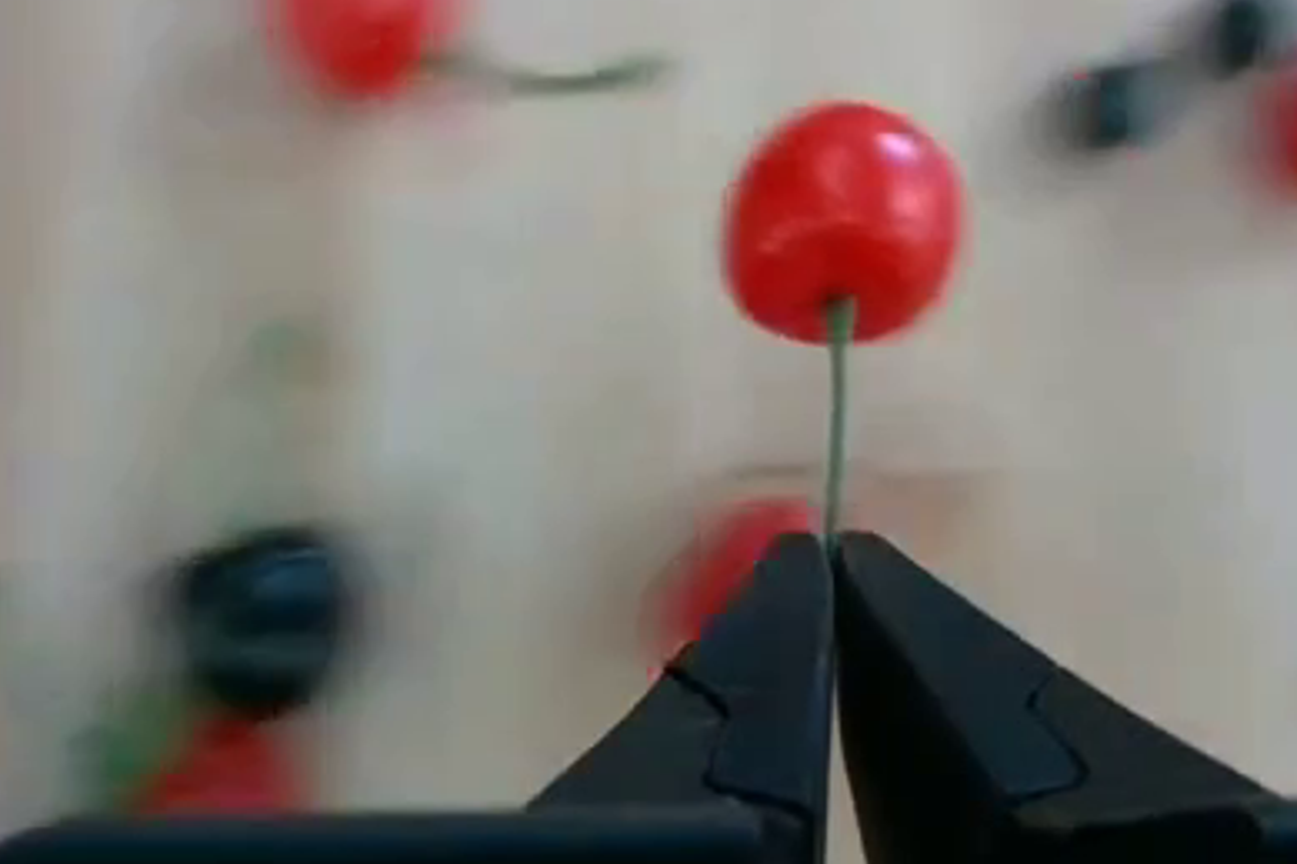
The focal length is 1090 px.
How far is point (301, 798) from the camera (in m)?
0.145
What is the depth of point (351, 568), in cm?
14.5
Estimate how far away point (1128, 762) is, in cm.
6.4
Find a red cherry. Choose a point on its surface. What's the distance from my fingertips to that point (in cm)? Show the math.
Where the fingertips would meet: at (853, 596), depth: about 10.9 cm
Red cherry: at (841, 218), depth: about 10.6 cm
Ahead = object depth - fingertip depth = 10.6 - 10.9 = -0.3 cm
Right of the fingertips: about -0.1 cm
Down from the fingertips: about -3.7 cm
Straight-line distance = sqrt(ahead^2 + right^2 + down^2) = sqrt((-0.3)^2 + (-0.1)^2 + (-3.7)^2) = 3.7 cm
